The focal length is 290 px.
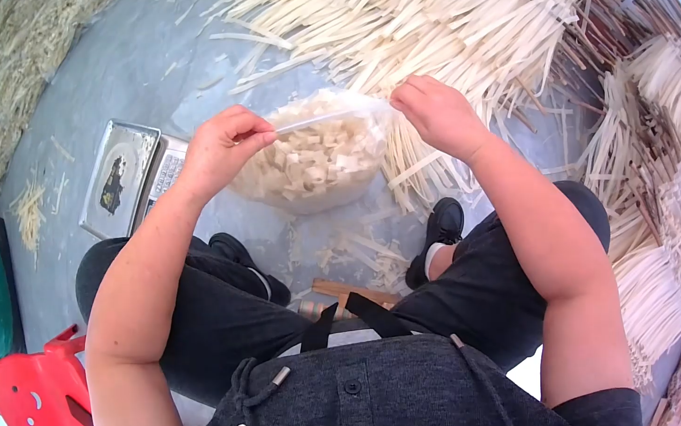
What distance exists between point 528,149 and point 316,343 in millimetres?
857

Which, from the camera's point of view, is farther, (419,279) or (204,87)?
(204,87)

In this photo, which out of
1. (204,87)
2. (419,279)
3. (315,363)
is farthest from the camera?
(204,87)

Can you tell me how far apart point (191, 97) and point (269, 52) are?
0.901 ft

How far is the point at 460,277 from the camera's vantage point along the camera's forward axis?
0.36m

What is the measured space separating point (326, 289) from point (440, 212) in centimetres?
34.2

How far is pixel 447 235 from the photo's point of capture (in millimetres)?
649

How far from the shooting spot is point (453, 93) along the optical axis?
1.001 feet

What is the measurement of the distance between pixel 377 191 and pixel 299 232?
0.22 metres

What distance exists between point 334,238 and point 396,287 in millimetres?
203

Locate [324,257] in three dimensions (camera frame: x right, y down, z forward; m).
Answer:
(-0.040, 0.112, 0.713)

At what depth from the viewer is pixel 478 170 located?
0.31 meters

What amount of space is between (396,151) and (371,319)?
466 millimetres

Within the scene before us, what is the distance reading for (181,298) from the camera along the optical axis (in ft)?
1.08

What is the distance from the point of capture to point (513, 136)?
2.488ft

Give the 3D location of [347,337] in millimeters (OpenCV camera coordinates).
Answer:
(8, 151, 327)

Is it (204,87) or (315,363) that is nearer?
(315,363)

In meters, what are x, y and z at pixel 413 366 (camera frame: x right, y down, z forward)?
(0.056, 0.119, 0.194)

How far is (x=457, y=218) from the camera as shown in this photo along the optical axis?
0.69m

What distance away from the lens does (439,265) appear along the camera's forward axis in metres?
0.59

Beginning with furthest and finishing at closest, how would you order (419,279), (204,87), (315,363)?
(204,87) → (419,279) → (315,363)

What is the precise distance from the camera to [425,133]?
0.33 m
